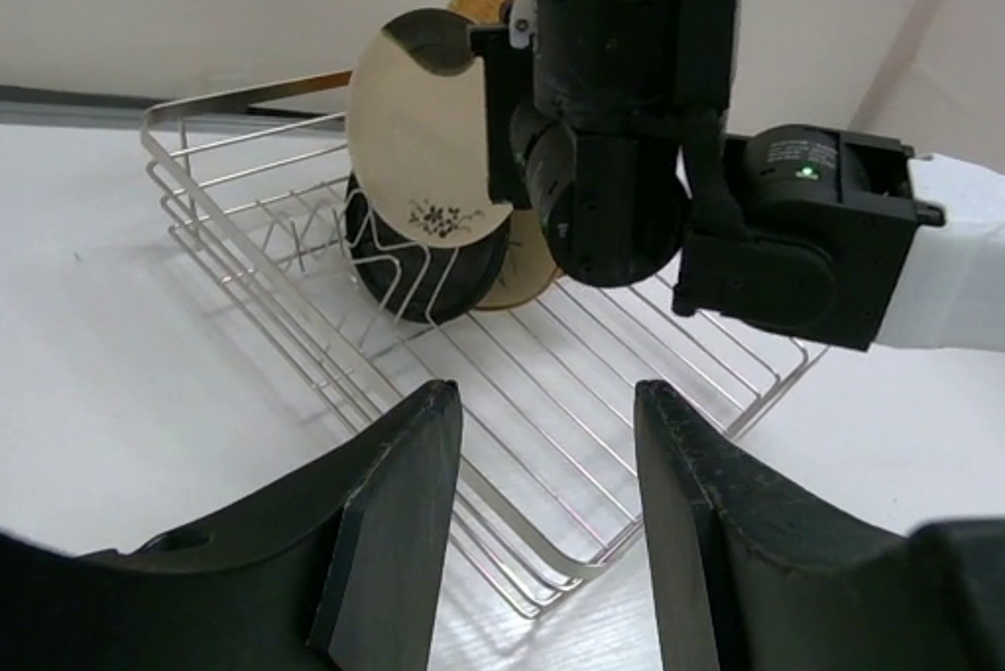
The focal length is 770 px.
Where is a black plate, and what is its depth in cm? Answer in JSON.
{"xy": [474, 272], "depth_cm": 52.9}
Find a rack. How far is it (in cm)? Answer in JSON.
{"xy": [549, 370], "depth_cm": 59.0}
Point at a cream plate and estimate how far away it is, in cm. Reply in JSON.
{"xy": [417, 85], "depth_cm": 48.6}
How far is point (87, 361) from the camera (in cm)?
46.5
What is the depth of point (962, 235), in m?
0.258
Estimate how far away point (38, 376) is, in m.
0.447
